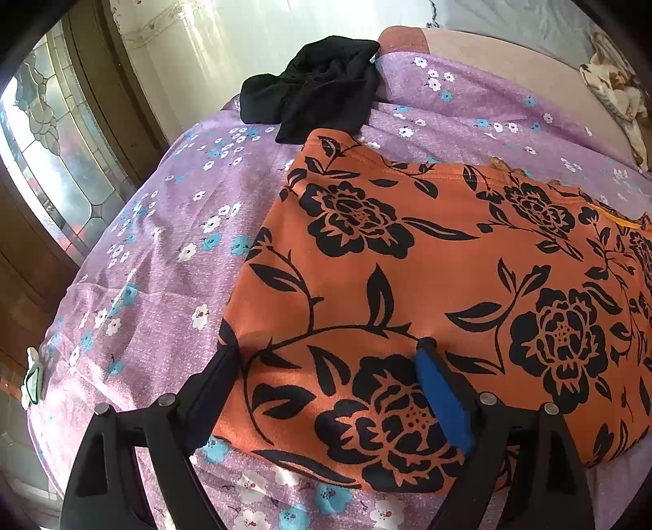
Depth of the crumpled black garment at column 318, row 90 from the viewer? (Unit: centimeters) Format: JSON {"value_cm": 31.7}
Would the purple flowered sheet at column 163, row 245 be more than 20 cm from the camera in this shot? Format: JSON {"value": true}
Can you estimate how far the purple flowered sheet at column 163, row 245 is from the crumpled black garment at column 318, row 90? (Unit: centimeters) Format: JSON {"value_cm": 32.5}
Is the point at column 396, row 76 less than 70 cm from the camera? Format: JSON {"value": true}
